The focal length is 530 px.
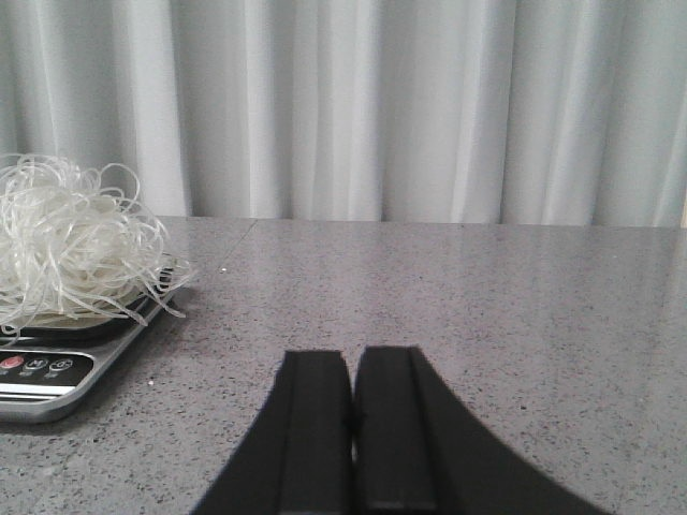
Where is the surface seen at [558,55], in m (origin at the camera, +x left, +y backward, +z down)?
(-0.273, -0.666, -0.237)

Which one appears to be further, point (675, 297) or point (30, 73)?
point (30, 73)

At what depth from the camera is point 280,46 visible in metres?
0.676

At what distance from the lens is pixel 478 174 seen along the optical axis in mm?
709

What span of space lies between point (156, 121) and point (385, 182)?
0.317m

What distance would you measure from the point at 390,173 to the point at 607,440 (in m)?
0.490

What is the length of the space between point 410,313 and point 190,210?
1.366ft

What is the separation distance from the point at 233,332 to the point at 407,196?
40.1cm

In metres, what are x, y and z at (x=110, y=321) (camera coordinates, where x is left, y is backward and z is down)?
(0.146, -0.338, 0.049)

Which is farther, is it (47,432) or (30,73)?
(30,73)

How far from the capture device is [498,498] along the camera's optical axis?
63mm

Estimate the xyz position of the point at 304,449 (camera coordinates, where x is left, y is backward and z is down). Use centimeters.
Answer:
(0.5, -7.5, 2.9)

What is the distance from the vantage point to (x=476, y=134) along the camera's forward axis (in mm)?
690

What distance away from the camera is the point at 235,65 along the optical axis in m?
0.699

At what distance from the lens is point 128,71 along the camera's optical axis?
0.705m

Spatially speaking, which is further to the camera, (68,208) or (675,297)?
(675,297)

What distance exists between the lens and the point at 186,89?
698mm

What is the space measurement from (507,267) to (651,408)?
0.250m

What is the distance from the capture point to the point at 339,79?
2.261ft

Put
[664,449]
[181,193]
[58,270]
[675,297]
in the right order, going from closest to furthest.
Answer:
[664,449]
[58,270]
[675,297]
[181,193]

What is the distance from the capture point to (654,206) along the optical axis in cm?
72.4

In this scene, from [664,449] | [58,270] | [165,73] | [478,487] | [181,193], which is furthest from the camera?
[181,193]
